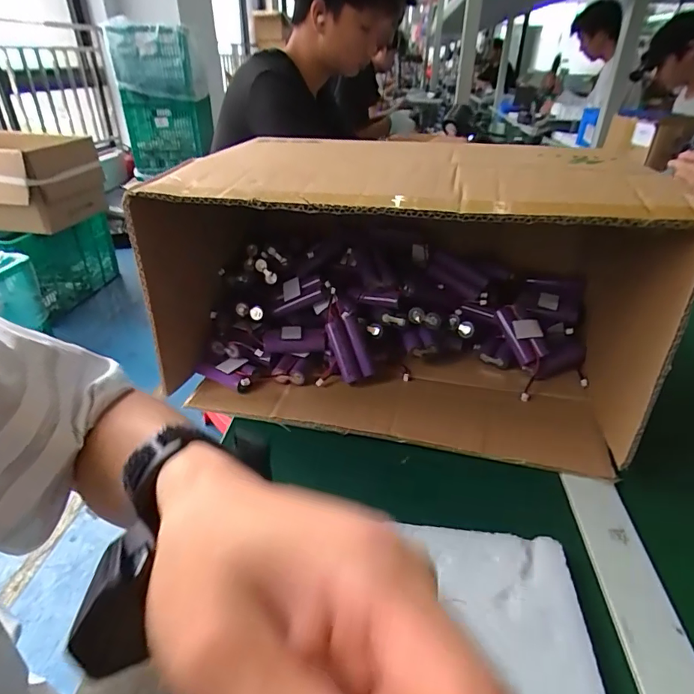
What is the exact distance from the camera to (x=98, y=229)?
94.65 inches

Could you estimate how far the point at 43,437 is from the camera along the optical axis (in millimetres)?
254

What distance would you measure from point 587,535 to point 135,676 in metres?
0.314

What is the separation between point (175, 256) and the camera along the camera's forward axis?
55.0cm

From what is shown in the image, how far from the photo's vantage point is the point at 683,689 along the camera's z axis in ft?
0.859

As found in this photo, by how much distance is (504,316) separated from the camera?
0.511m

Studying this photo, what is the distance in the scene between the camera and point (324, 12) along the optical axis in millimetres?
931

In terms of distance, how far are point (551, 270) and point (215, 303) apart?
39.2 cm

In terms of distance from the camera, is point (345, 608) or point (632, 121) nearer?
point (345, 608)

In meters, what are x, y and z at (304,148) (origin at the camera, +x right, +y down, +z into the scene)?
(-0.050, -0.237, 0.552)

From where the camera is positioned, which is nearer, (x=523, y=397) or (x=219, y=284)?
(x=523, y=397)

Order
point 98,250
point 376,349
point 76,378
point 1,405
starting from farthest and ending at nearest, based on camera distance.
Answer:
point 98,250
point 376,349
point 76,378
point 1,405

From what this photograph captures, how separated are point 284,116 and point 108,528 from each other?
109.7 centimetres

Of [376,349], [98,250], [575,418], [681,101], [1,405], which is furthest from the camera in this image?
[98,250]

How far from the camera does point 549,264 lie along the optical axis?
534mm

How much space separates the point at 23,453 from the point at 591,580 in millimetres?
358

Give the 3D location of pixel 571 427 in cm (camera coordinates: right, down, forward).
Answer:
(21.7, 7.8, 44.9)

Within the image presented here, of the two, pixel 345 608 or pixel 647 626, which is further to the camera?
pixel 647 626

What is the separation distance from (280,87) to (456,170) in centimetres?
65.5

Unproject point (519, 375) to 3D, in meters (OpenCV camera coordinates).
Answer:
(0.187, 0.031, 0.503)

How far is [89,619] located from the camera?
6.51 inches

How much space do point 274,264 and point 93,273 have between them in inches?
90.27

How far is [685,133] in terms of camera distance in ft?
4.018
